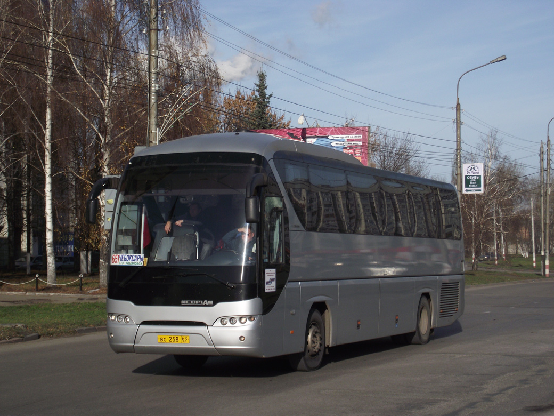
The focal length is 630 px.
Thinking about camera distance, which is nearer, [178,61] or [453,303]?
[453,303]

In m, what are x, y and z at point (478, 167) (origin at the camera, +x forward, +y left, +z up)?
(34.91, -11.09, 2.25)

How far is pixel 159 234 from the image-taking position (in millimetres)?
8609

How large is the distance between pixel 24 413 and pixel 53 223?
2581 centimetres

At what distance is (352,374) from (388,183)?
4.74 m

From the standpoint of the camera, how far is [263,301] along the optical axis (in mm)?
8398

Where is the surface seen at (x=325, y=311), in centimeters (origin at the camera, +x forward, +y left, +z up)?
(1005, -77, -165)

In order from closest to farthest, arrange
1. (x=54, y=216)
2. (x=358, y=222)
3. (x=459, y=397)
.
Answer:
(x=459, y=397), (x=358, y=222), (x=54, y=216)

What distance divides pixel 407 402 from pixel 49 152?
79.7 ft

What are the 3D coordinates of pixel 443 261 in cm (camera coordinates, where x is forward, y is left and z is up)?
(1455, -384, -122)

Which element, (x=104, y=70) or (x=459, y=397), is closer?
(x=459, y=397)

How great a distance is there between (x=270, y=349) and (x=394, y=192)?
18.3 ft

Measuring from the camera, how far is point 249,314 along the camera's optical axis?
820cm

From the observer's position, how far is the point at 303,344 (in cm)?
924

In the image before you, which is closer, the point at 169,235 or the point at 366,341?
the point at 169,235

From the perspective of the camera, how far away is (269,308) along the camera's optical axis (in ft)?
27.9

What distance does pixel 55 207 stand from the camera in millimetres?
31828

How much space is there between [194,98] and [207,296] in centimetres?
1841

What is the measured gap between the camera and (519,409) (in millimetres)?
6855

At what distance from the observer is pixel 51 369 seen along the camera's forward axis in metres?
9.77

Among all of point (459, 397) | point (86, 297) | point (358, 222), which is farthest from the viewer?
point (86, 297)

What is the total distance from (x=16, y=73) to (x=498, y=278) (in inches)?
1245

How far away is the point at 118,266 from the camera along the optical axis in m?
8.77
